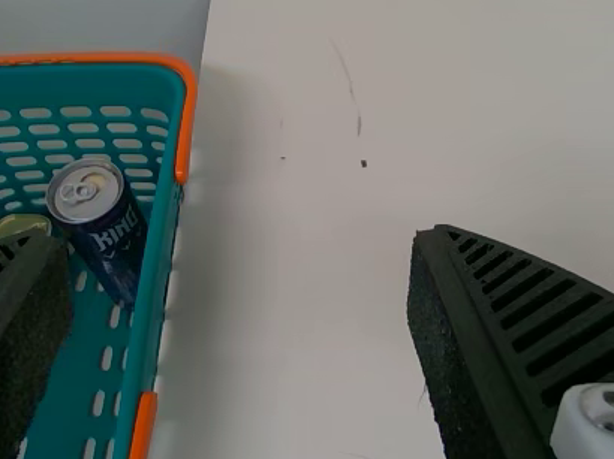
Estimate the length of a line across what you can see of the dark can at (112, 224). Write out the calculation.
True size ≈ 5.4 cm
Edges: (76, 251), (136, 207)
Size in pixels = √((136 - 76)² + (251 - 207)²) = 74 px
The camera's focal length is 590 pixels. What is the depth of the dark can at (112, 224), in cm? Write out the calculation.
Distance from the camera = focal length · true size / size in pixels = 590 · 5.4 / 74 = 43.1 cm
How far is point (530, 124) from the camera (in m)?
0.43
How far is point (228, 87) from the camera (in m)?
0.47
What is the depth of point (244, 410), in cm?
33.1
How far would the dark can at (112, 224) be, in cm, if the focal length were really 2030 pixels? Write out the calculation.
Distance from the camera = focal length · true size / size in pixels = 2030 · 5.4 / 74 = 148.1 cm
